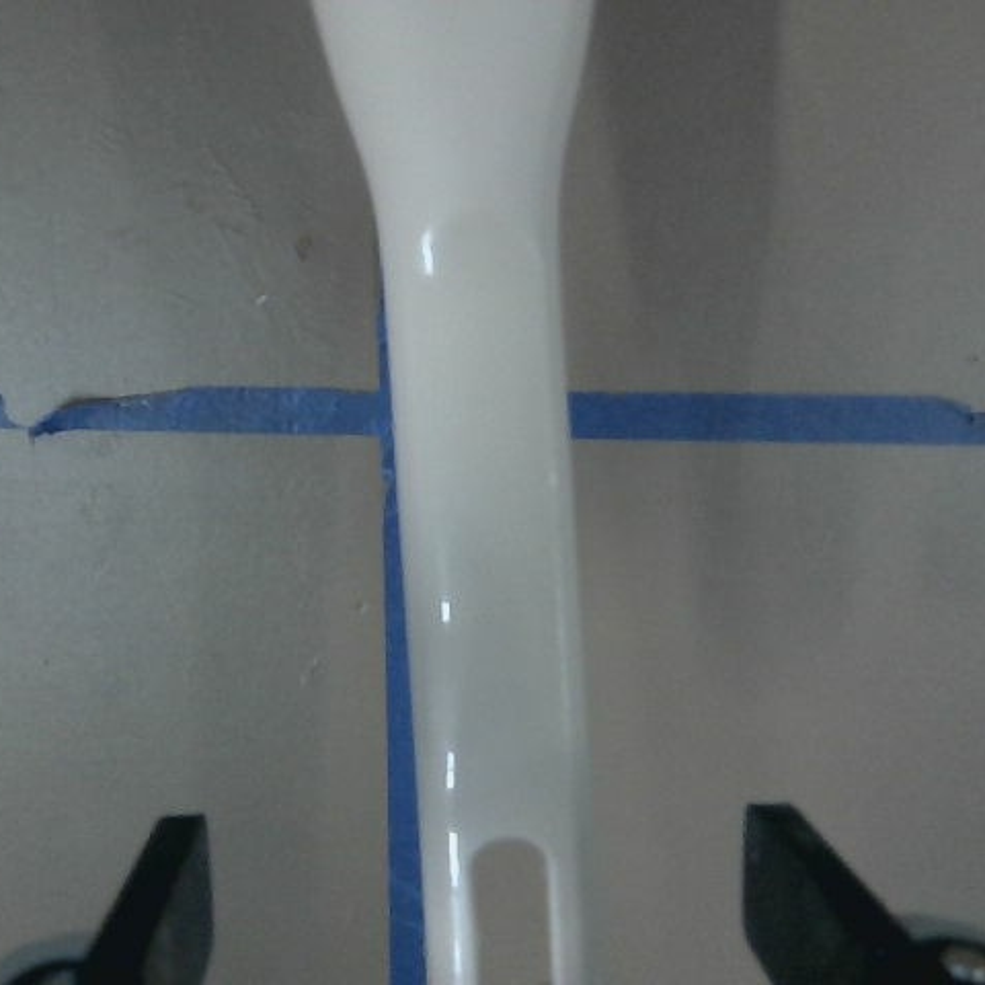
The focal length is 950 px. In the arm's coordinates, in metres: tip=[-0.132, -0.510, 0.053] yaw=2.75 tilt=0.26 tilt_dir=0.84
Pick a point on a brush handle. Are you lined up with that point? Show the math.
Brush handle: pixel (458, 91)
Spot straight below the gripper: (476, 668)
Error right in the picture ≈ -0.001 m
Error up in the picture ≈ 0.115 m
Picture right, in the arm's axes = (cos(yaw), sin(yaw)) = (cos(2.75), sin(2.75)) = (-0.924, 0.382)
Picture up, in the arm's axes = (-sin(yaw), cos(yaw)) = (-0.382, -0.924)
Move = error right * picture right + error up * picture up = -0.001 * (-0.924, 0.382) + 0.115 * (-0.382, -0.924) = (-0.043, -0.107) m
Target = tip + move = (-0.132, -0.510) + (-0.043, -0.107) = (-0.175, -0.617) m
Length of the move = sqrt((-0.043)^2 + (-0.107)^2) = 0.115 m
Lined up (within 0.02 m)? 0.115 >= 0.02, so no
